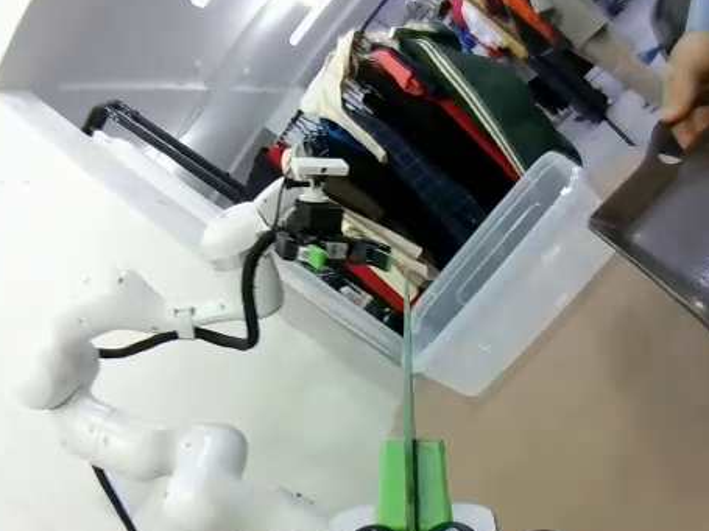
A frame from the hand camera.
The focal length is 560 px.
What distance separates pixel column 10, row 218 from the camera? -> 1.88 meters
I'd like the distance from the camera to pixel column 262, row 270. -> 0.85 meters
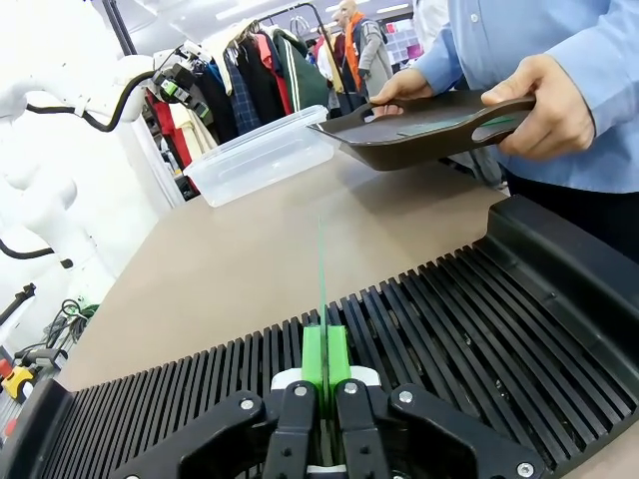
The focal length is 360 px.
What distance separates pixel column 624, row 158 from the camera? -> 0.27 meters
I'd like the distance from the camera to pixel column 274, row 84. -> 1.72 meters
